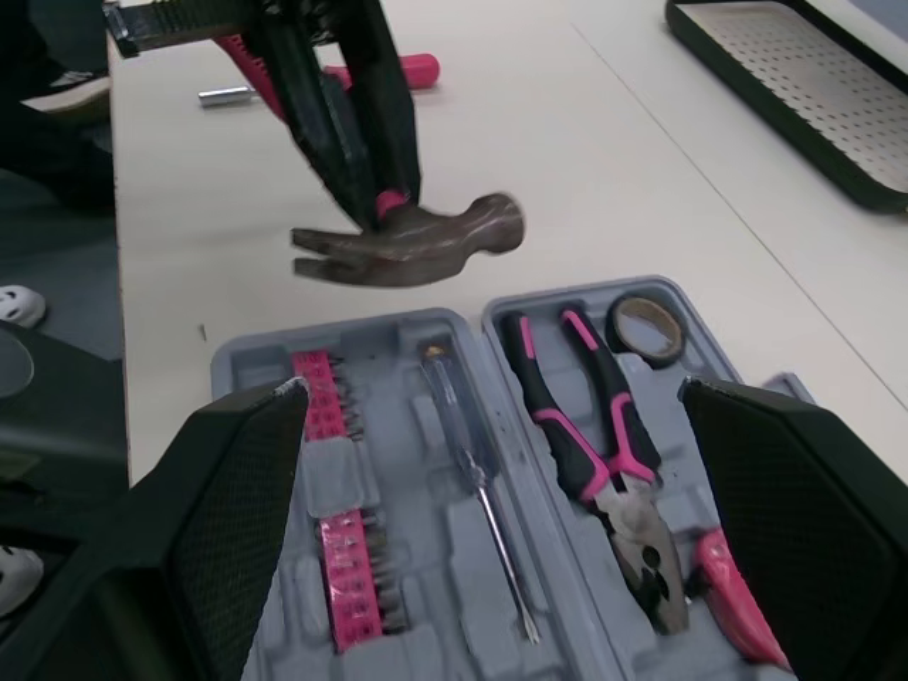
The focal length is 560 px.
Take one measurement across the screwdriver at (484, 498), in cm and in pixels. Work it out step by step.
Physical span ~ 13.2 cm
Edge pixels: (434, 345), (533, 643)
Span in pixels = sqrt((533 - 434)**2 + (643 - 345)**2) = 314 px
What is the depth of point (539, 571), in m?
0.212
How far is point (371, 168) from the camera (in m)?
0.180
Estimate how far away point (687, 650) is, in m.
0.212
